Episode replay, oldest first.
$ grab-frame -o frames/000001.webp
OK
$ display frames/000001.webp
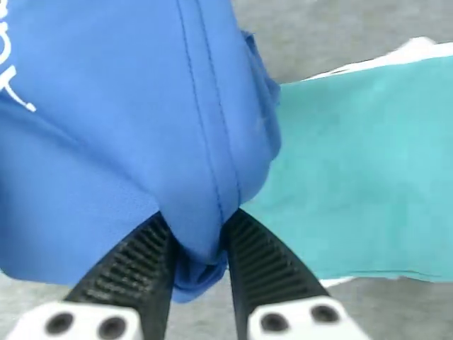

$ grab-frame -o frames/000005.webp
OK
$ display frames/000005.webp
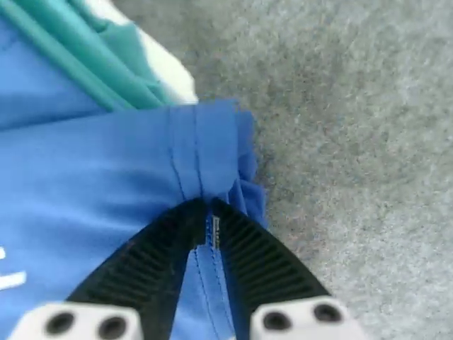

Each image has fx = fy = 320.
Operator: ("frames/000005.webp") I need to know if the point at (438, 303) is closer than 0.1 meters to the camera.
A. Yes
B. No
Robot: B
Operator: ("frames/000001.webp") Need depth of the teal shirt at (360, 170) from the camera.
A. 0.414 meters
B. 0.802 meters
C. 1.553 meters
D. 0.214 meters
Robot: D
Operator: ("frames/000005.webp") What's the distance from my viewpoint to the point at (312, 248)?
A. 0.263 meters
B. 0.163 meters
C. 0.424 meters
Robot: B
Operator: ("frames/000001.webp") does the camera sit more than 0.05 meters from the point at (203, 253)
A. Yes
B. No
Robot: A
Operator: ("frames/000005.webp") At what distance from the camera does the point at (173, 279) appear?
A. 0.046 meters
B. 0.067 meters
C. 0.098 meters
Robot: C
